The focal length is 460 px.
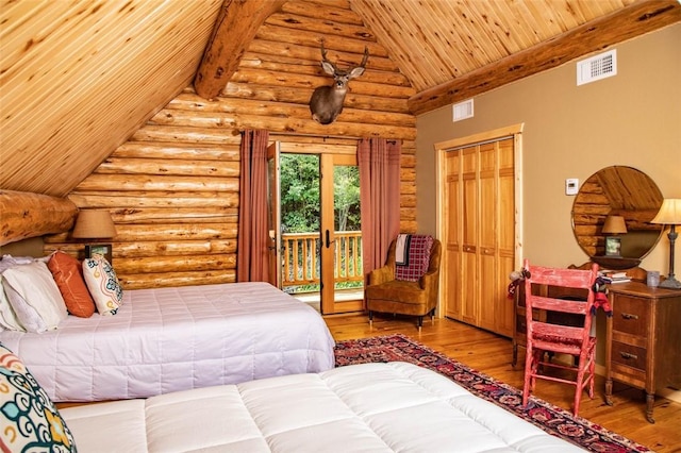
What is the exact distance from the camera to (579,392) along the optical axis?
2.90m

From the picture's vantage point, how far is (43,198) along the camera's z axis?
11.7 ft

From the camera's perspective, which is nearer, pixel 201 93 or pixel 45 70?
pixel 45 70

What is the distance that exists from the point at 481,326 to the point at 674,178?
252 centimetres

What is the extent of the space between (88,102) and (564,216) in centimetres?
380

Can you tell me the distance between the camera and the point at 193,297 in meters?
3.83

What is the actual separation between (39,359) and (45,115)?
1407 mm

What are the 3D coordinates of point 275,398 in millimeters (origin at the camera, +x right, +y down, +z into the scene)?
(-246, 646, 1725)

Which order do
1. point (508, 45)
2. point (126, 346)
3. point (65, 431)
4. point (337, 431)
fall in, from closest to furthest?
point (65, 431), point (337, 431), point (126, 346), point (508, 45)

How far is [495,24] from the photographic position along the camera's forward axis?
4.24 meters

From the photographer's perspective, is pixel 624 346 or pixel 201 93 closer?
pixel 624 346

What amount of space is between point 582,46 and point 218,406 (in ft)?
12.4

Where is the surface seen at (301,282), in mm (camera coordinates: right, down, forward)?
(-614, 883, 7246)

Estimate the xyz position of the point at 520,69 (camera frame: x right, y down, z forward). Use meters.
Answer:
(1.71, -1.49, 4.34)

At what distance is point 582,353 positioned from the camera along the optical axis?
2.92 meters

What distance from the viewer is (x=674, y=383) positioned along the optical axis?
300cm

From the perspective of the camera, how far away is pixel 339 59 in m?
5.75

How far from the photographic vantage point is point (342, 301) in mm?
5980

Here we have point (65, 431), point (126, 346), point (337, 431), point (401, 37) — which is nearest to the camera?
point (65, 431)

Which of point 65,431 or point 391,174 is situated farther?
point 391,174

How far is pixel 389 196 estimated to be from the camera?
5.93 metres

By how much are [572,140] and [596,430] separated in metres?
2.34

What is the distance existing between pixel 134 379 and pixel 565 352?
9.03ft
